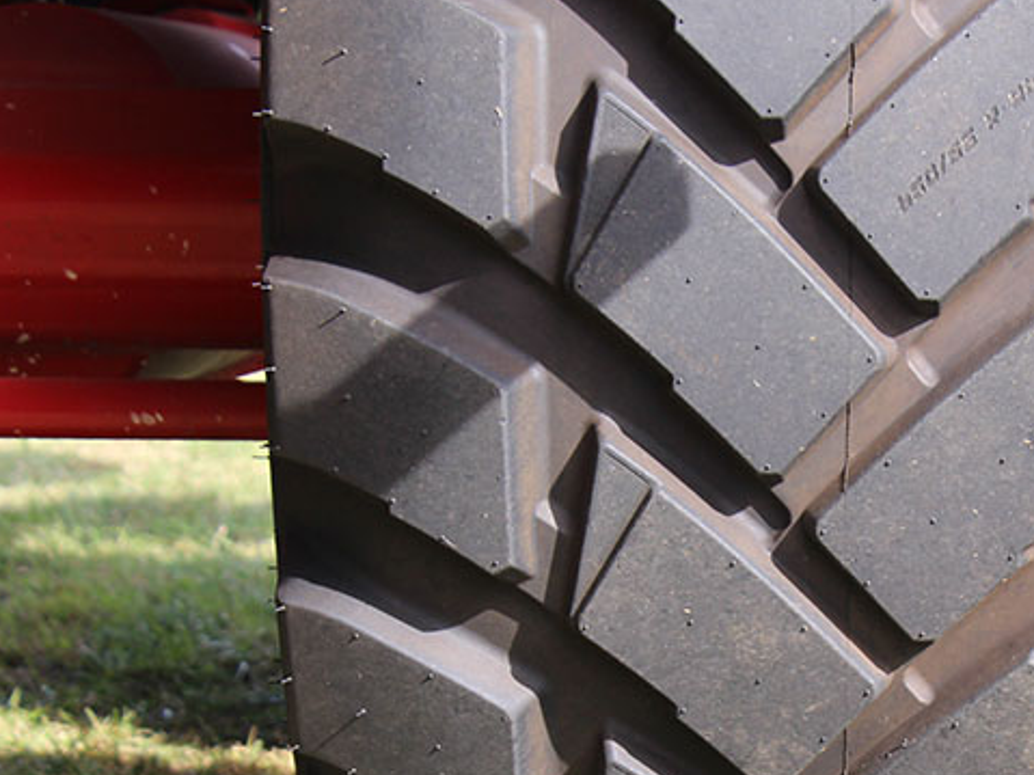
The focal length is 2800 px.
How far apart, point to point, are the tread block at (713, 296) and the metal rod at (72, 411)?
(A) 1.1 feet
(B) 1.6 feet
(C) 0.8 feet
(D) 2.2 feet
(D)

what depth is the metal rod at (72, 411) at
(A) 2.3 feet
(B) 1.4 feet
(C) 3.8 feet
(D) 6.3 feet
(D)

Could you estimate how far the tread block at (713, 296) is from the camera?
(A) 4.7 feet
(B) 2.1 feet
(C) 3.1 feet
(D) 7.0 feet
(A)

What's the camera's distance to the point at (791, 493)?
(A) 9.5 feet
(B) 4.8 feet
(B)

What's the distance to the point at (339, 417) from the camera position?
(A) 3.0 feet
(B) 4.8 feet
(B)

please estimate depth for the point at (294, 350)
(A) 9.7 feet
(B) 1.2 feet
(C) 4.8 feet
(D) 2.4 feet
(C)

Depth reading at the point at (493, 672)?
(A) 7.1 feet
(B) 10.2 feet
(C) 14.7 feet
(D) 4.9 feet
(D)

I'm wondering how far the point at (493, 672) is from the point at (339, 417).
(A) 0.5 feet
(B) 0.2 feet
(C) 0.3 feet
(D) 0.1 feet
(A)

